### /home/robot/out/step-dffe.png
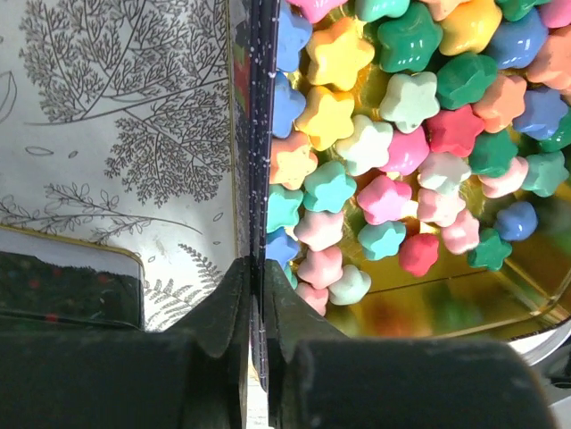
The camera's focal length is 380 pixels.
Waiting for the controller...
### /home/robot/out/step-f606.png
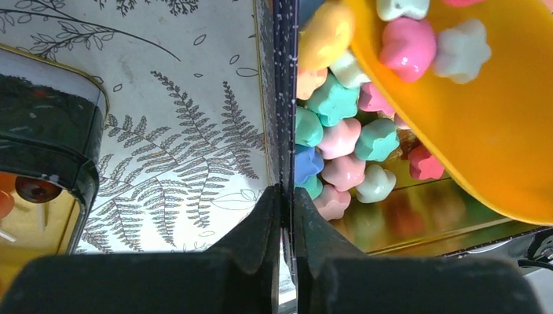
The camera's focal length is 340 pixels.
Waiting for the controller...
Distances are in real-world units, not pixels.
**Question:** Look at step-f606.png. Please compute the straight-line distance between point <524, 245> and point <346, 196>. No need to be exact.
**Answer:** Around 29 centimetres, point to point.

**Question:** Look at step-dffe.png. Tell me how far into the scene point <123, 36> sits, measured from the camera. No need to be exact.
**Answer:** Roughly 12 centimetres.

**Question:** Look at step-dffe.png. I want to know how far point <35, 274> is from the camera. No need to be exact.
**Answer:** Close to 13 centimetres.

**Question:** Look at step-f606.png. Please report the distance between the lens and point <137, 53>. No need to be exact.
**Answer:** Roughly 13 centimetres from the viewpoint.

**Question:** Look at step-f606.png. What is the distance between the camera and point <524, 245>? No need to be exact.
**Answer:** Around 34 centimetres.

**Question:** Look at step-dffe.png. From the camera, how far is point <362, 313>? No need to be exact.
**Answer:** That's 21 centimetres.

